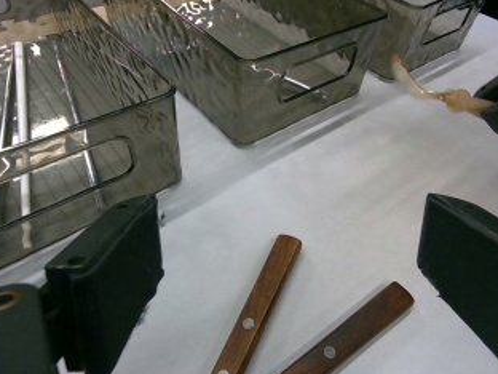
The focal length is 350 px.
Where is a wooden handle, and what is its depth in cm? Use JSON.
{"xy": [249, 325], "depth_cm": 17.8}
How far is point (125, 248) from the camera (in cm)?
7.6
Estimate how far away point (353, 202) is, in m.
0.251
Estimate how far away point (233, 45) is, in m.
0.379
